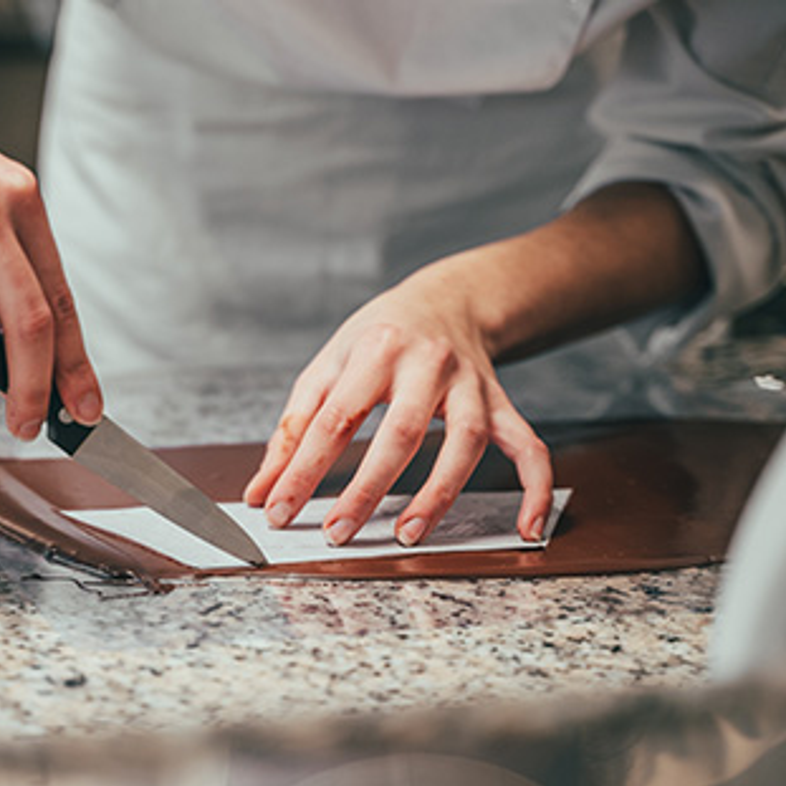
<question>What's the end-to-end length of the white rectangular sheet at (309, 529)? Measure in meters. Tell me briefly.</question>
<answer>About 0.215 m, I think.</answer>
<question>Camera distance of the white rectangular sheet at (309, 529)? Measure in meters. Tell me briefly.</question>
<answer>Close to 0.990 m.</answer>
